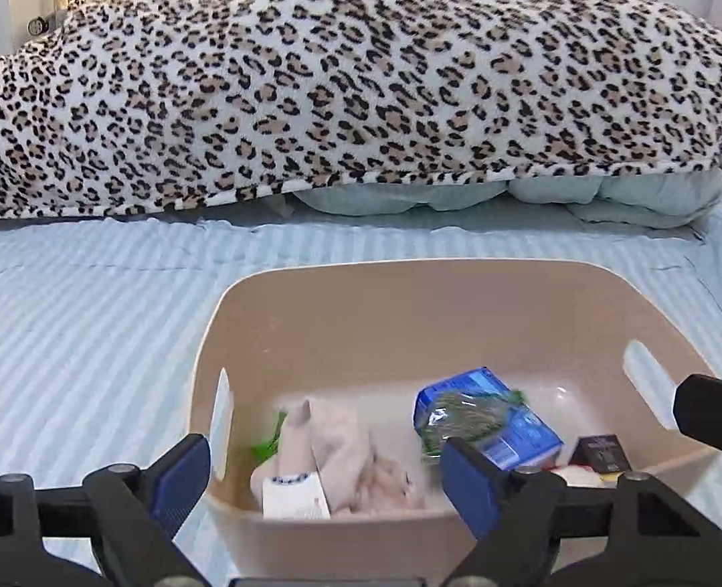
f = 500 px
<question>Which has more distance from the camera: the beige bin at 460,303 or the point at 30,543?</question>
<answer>The beige bin at 460,303</answer>
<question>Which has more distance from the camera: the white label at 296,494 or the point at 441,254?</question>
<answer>The point at 441,254</answer>
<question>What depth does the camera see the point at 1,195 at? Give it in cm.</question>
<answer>61.0 cm</answer>
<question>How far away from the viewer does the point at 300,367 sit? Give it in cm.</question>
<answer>36.2 cm</answer>
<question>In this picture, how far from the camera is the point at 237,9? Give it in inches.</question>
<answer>22.3 in</answer>
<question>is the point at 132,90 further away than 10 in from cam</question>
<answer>Yes</answer>
